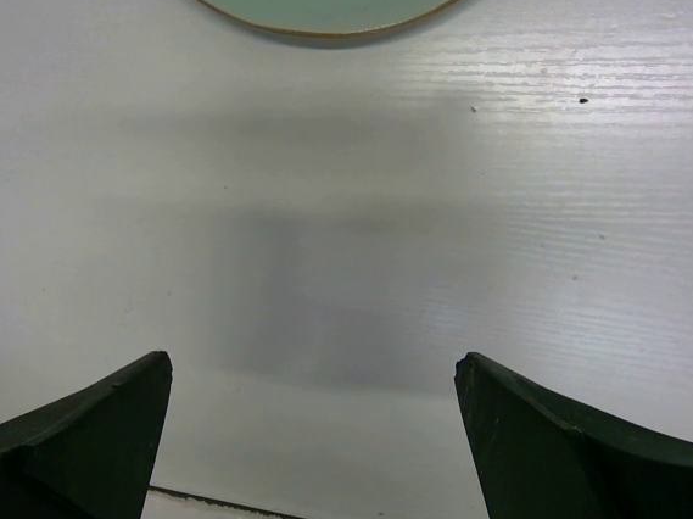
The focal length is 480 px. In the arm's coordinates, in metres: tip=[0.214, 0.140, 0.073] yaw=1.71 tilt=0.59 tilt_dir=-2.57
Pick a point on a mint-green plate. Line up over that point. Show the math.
Mint-green plate: at (307, 15)
Going straight down, the gripper lands at: (362, 280)
Gap right in the image ≈ -0.023 m
Gap up in the image ≈ 0.111 m
Image right, in the arm's axes = (cos(yaw), sin(yaw)) = (cos(1.71), sin(1.71)) = (-0.139, 0.990)
Image up, in the arm's axes = (-sin(yaw), cos(yaw)) = (-0.990, -0.139)
Move = gap right × image right + gap up × image up = -0.023 × (-0.139, 0.990) + 0.111 × (-0.990, -0.139) = (-0.107, -0.038) m
New position = tip + move = (0.214, 0.140) + (-0.107, -0.038) = (0.107, 0.102) m
Length of the move = √((-0.107)² + (-0.038)²) = 0.114 m
Lined up before the move (within 0.02 m)? 0.114 ≥ 0.02, so no
